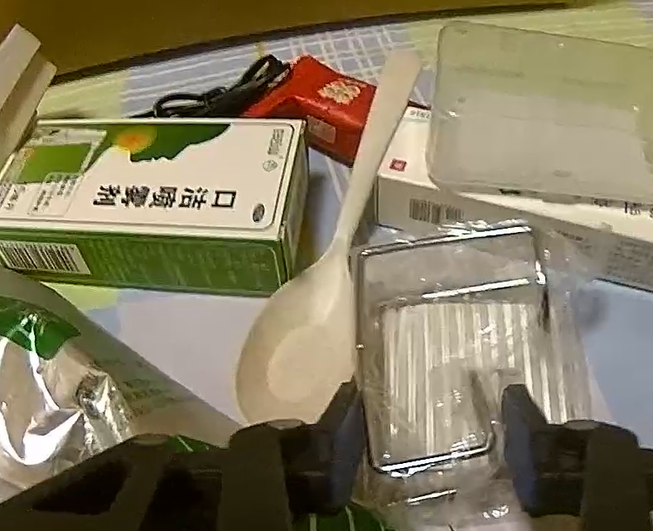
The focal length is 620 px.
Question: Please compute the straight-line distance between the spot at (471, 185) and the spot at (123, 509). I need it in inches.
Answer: 6.4

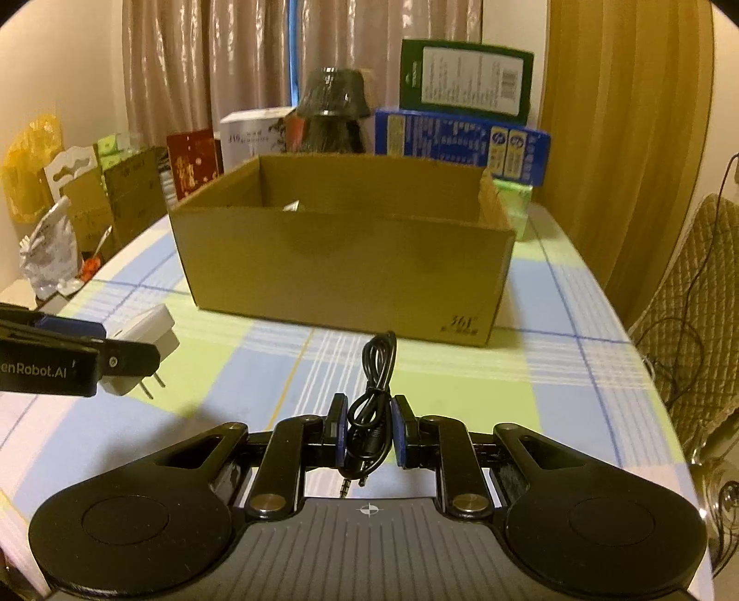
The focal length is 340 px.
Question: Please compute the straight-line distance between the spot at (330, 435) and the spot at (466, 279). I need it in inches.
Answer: 9.1

